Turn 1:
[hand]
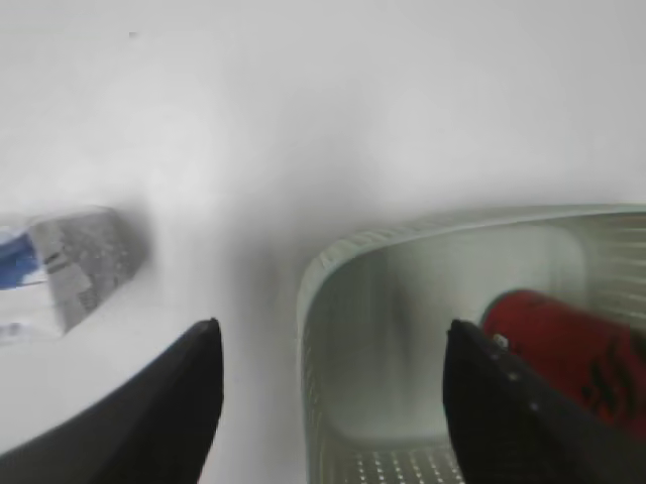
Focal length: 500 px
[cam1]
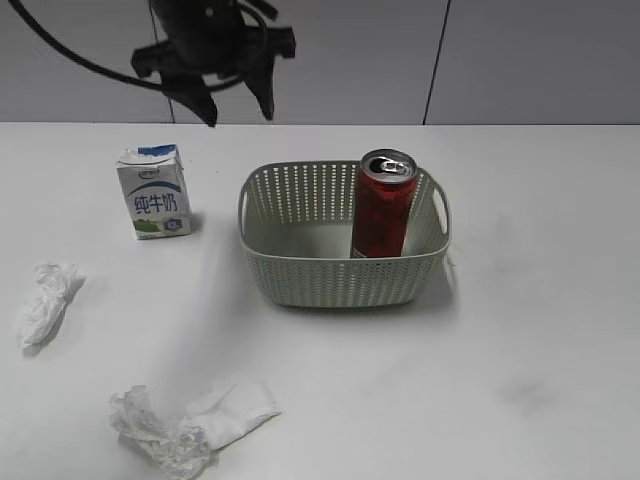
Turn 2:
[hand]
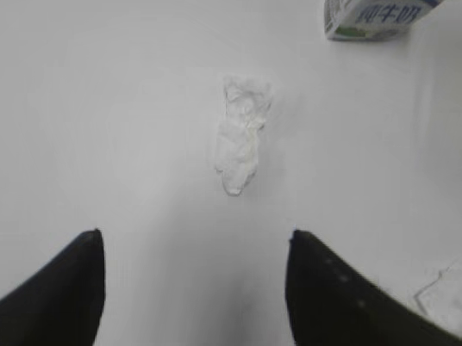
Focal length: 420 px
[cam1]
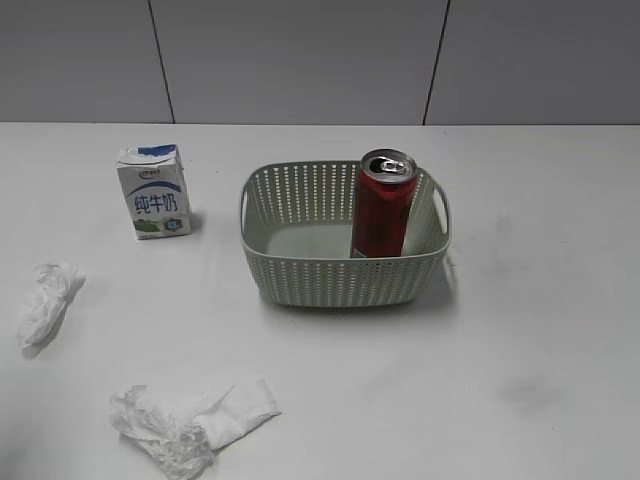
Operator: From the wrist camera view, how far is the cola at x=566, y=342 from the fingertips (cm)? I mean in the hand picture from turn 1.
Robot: roughly 15.5 cm
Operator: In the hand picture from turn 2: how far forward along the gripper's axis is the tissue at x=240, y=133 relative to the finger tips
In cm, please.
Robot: roughly 23.1 cm
